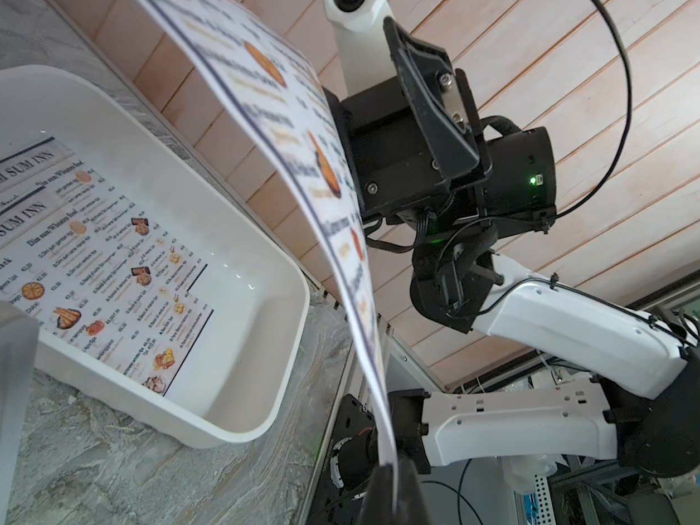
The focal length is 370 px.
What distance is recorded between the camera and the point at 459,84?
0.192 m

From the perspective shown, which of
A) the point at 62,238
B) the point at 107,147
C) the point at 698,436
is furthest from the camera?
the point at 107,147

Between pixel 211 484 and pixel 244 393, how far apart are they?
0.084 meters

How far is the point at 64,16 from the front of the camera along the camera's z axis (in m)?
0.578

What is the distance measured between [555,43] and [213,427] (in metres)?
0.602

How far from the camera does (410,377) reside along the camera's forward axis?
72.5 cm

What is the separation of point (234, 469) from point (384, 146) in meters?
0.350

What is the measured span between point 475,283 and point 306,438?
1.038ft

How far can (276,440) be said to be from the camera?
0.454m

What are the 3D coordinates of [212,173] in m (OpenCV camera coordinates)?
(-0.226, -0.139, 0.662)

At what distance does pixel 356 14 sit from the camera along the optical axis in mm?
221

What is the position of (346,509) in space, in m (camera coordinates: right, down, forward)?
(-0.001, 0.278, 0.451)

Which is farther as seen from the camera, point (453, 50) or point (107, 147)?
point (453, 50)

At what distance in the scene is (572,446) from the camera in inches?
13.90

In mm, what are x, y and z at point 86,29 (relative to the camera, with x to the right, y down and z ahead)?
(-379, -319, 602)

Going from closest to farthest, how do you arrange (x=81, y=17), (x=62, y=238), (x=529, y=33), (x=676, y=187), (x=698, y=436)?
(x=698, y=436) < (x=62, y=238) < (x=529, y=33) < (x=676, y=187) < (x=81, y=17)

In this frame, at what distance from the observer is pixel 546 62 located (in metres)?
0.508

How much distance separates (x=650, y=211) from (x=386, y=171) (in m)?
0.586

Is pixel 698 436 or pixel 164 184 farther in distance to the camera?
pixel 164 184

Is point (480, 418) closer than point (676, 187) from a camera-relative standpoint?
Yes

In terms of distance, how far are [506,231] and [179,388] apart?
1.139 ft

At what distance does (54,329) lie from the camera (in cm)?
35.4

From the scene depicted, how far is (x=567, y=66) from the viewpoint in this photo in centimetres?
50.4
